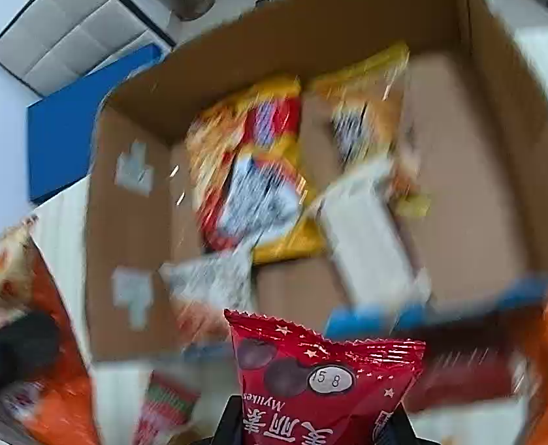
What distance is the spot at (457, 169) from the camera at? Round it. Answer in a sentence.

In this image, the depth of the spot at (457, 169) is roughly 28 centimetres.

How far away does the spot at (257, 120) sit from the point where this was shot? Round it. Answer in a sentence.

From the look of it, the spot at (257, 120) is 34 centimetres from the camera.

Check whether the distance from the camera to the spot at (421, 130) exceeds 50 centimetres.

no

